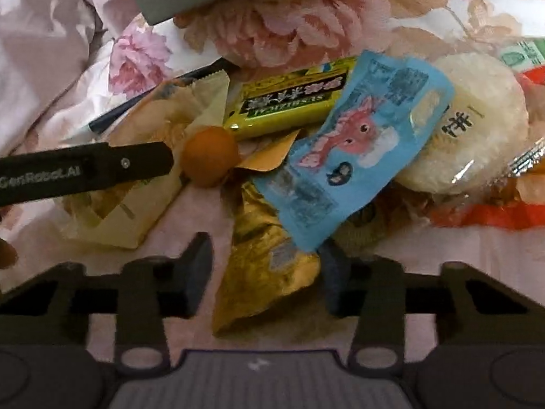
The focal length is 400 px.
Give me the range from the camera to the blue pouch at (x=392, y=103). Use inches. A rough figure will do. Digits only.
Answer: 6
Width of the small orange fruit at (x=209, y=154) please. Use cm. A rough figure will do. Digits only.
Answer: 4
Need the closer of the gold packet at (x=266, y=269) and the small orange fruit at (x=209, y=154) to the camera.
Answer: gold packet
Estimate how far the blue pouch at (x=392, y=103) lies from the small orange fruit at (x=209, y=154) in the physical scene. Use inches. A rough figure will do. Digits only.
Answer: 4
